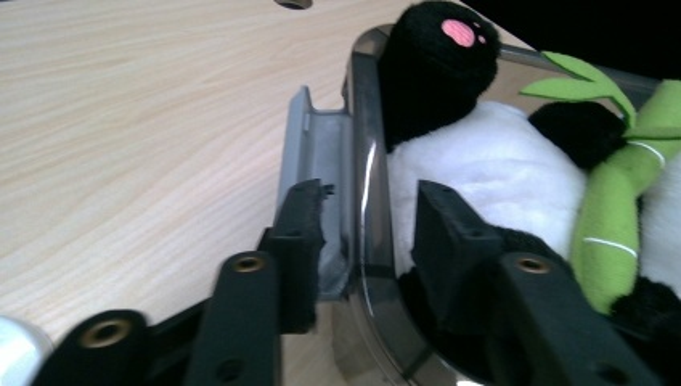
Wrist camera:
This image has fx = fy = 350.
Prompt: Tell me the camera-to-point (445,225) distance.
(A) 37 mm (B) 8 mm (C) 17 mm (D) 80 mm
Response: (D) 80 mm

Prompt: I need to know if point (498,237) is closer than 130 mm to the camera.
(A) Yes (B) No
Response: (A) Yes

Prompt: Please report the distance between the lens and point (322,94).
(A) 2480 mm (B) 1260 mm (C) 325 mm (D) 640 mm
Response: (C) 325 mm

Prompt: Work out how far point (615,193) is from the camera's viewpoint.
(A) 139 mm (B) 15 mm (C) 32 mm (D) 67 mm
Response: (A) 139 mm

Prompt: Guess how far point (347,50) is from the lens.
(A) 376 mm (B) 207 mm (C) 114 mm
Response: (A) 376 mm

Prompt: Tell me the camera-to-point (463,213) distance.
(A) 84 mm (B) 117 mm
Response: (A) 84 mm

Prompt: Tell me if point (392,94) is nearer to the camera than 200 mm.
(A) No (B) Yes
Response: (B) Yes

